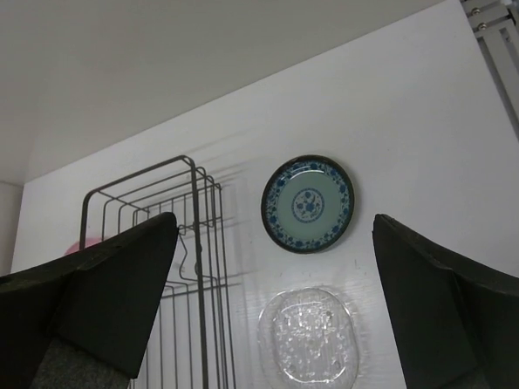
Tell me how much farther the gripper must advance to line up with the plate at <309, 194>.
238 mm

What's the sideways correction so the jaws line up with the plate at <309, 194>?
Right by 38 mm

